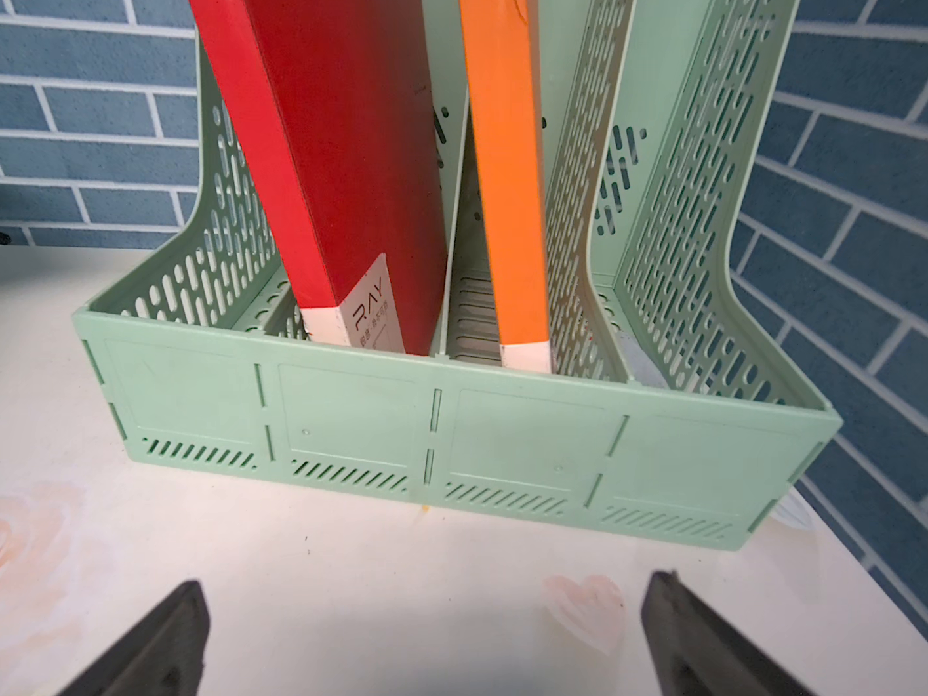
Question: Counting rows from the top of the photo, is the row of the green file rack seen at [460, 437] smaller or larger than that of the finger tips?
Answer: smaller

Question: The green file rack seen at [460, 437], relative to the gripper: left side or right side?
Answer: right

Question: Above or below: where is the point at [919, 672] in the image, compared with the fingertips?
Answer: below

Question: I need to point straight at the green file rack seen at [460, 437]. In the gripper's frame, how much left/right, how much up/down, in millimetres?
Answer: right: 22 / down: 44

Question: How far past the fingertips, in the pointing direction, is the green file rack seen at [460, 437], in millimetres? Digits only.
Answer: 104

